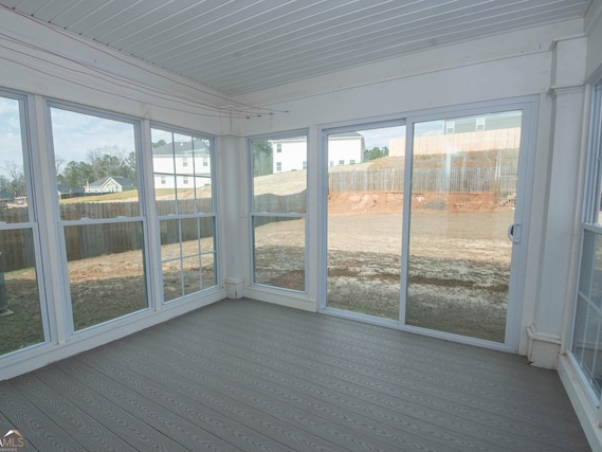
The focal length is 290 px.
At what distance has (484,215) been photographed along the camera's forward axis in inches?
111

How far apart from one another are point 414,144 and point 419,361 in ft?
6.83

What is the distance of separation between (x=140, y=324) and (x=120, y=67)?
2.64m

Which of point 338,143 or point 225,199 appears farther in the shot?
point 225,199

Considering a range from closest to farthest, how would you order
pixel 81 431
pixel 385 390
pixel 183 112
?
pixel 81 431
pixel 385 390
pixel 183 112

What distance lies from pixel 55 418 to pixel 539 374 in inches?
140

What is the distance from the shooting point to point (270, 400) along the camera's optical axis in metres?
2.08

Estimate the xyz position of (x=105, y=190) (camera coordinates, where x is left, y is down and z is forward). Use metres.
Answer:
(1.95, -0.36, 2.87)

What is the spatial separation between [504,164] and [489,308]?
139 centimetres

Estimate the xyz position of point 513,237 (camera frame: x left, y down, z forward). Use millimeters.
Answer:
(-1935, 107, 2698)

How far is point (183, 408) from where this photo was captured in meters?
2.00

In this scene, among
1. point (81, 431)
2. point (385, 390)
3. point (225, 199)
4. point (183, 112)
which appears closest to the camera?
point (81, 431)

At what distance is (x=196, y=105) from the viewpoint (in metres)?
3.64

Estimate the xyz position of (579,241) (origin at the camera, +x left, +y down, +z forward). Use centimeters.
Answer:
(-215, 12, 229)

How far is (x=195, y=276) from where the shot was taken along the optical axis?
12.6ft

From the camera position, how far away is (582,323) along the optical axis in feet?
7.25

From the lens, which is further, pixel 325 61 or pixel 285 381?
pixel 325 61

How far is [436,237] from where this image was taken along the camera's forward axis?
3.03 meters

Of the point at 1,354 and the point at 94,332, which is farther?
the point at 94,332

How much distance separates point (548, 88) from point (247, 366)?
3.40 meters

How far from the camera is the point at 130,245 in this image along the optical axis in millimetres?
3130

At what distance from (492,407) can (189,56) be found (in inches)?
154

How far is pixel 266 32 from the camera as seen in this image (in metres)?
2.49
